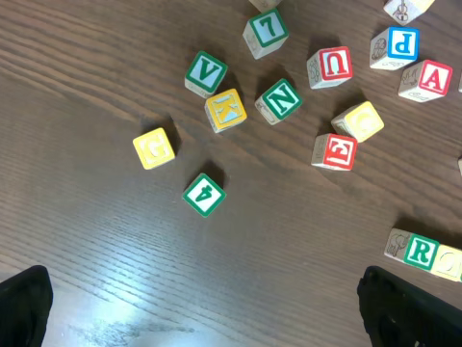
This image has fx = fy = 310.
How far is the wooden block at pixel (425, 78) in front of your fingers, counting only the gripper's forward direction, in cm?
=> I'd say 23.7 centimeters.
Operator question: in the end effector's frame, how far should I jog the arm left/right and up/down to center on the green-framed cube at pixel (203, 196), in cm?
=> Move 0.1 centimeters to the right and 7.3 centimeters down.
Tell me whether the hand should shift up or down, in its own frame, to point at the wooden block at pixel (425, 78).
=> For pointing at the wooden block at pixel (425, 78), the required vertical shift in the end effector's frame is up.
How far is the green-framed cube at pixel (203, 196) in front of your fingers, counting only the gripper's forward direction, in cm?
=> I'd say 17.9 centimeters.
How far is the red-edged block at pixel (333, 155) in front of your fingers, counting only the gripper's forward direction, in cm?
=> I'd say 20.0 centimeters.
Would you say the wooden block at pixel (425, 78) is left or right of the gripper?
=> Right, that's it.
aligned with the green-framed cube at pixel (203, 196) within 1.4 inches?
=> No
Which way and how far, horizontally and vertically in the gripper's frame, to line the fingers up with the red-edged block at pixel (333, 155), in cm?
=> The alignment correction needed for the red-edged block at pixel (333, 155) in gripper coordinates is 12.3 centimeters to the right and 4.2 centimeters down.
